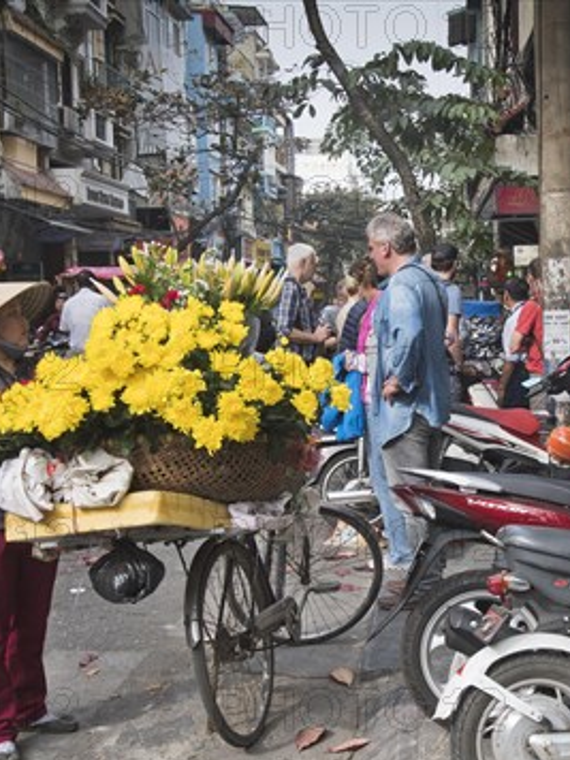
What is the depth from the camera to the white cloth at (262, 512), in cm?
437.1
